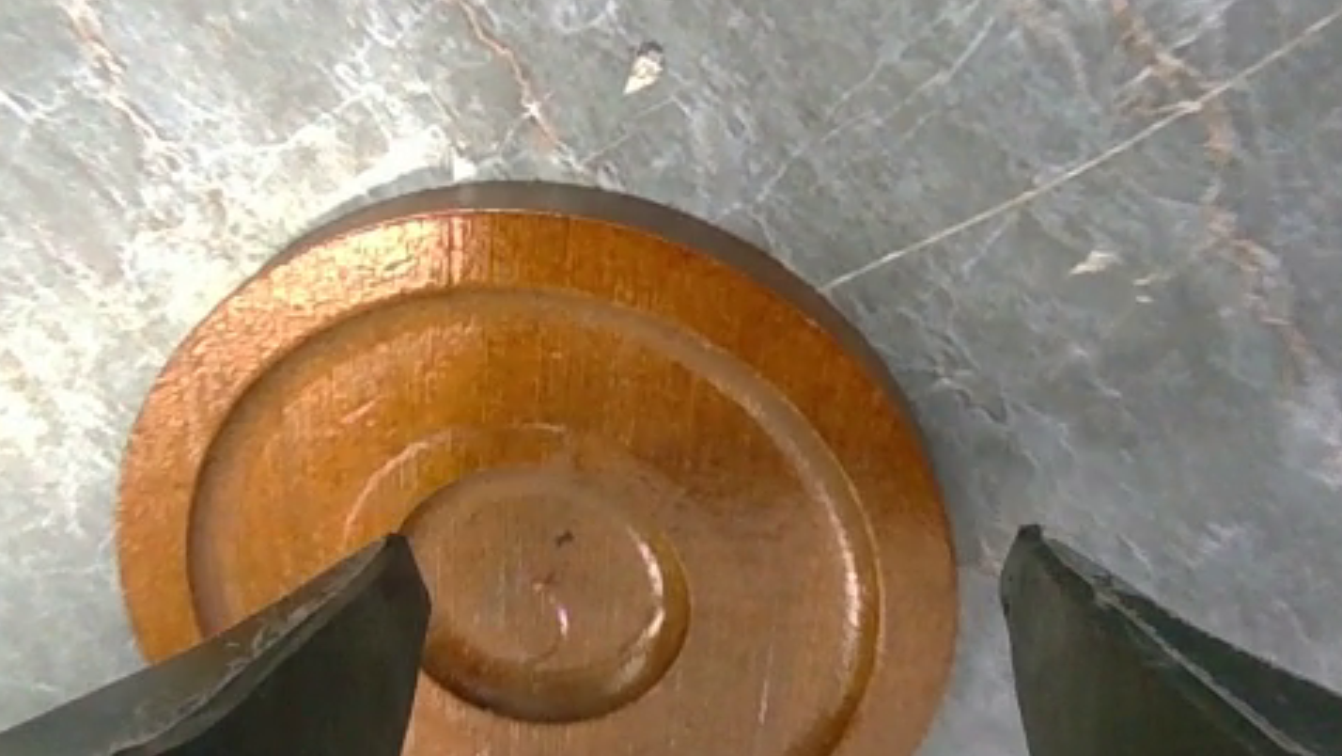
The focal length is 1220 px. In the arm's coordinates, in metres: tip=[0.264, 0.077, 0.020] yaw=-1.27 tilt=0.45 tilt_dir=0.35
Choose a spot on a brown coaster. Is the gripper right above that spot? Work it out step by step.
Brown coaster: pixel (525, 379)
Where the gripper would land: (714, 522)
Error right in the image ≈ -0.023 m
Error up in the image ≈ 0.020 m
Image right, in the arm's axes = (cos(yaw), sin(yaw)) = (cos(-1.27), sin(-1.27)) = (0.296, -0.955)
Image up, in the arm's axes = (-sin(yaw), cos(yaw)) = (0.955, 0.296)
Move = error right × image right + error up × image up = -0.023 × (0.296, -0.955) + 0.020 × (0.955, 0.296) = (0.012, 0.028) m
Target = tip + move = (0.264, 0.077) + (0.012, 0.028) = (0.276, 0.105) m
Distance to move = √(0.012² + 0.028²) = 0.030 m
Lined up (within 0.02 m)? 0.030 ≥ 0.02, so no
